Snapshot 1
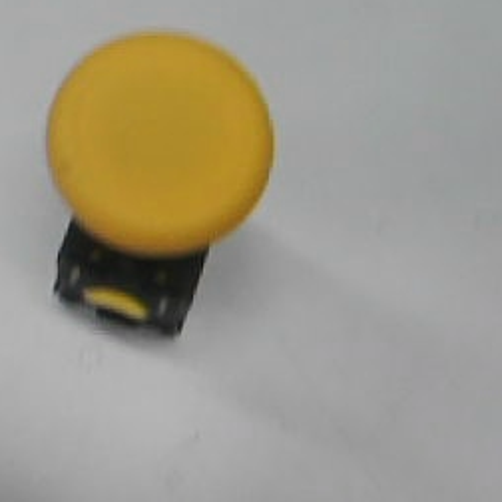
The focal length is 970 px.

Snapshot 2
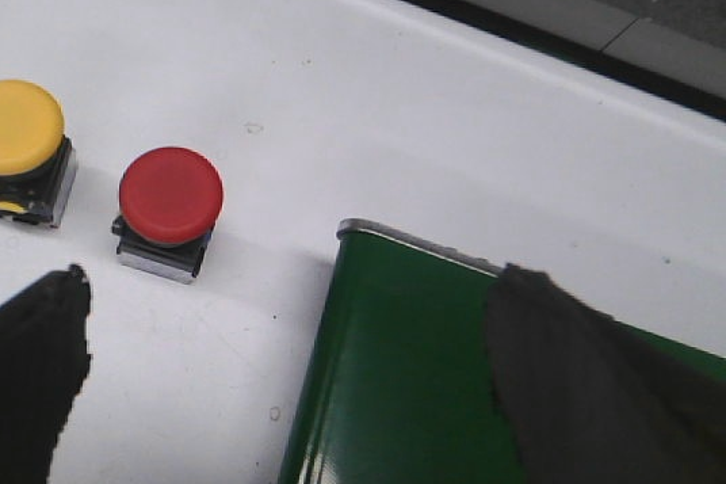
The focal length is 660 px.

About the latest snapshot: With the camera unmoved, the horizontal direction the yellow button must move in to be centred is right.
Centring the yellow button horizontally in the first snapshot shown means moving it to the right.
